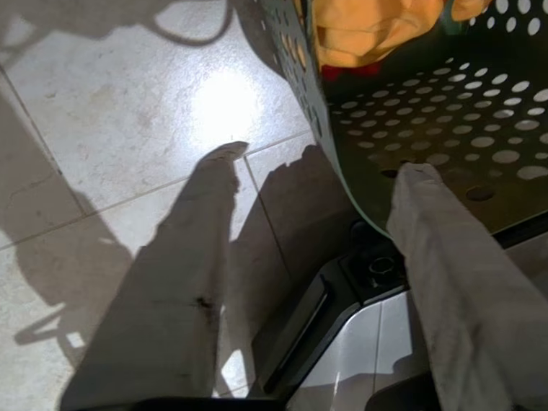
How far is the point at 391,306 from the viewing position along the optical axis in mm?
384

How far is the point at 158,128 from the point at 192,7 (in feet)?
0.487

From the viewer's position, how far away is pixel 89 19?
0.521 metres

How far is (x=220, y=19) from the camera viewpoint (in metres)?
0.550

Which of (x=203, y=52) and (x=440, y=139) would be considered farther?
(x=203, y=52)

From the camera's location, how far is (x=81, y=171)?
577mm

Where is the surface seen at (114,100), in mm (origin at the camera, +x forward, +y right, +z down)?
(555, -192, -126)

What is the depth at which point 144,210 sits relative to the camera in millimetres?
608

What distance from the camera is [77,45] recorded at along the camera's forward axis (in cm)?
52.7

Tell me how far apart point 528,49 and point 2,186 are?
0.591 m

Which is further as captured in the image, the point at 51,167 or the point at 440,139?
the point at 51,167

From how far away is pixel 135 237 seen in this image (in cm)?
62.4

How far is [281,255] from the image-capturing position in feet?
2.160

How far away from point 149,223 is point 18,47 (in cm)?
25.6

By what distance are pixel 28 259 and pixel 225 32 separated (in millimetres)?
386

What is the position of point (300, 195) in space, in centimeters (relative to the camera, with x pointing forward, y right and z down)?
(63.5, 3.4, -1.4)

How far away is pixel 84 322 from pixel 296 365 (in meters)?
0.377

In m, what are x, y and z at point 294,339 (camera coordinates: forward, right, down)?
(0.445, 0.019, 0.127)

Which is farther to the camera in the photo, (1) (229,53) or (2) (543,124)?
(1) (229,53)

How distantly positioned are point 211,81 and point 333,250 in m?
0.286

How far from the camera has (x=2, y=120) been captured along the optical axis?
54.0 centimetres
